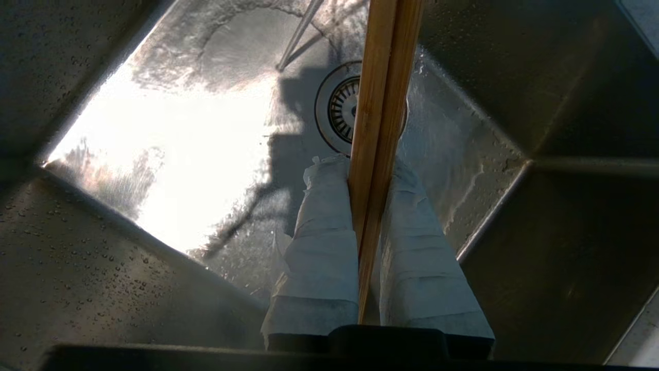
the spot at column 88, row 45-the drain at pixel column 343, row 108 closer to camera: the spot at column 88, row 45
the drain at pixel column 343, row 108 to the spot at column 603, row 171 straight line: 30.3 cm
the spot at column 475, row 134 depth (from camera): 43.8 cm
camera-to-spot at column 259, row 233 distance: 39.5 cm
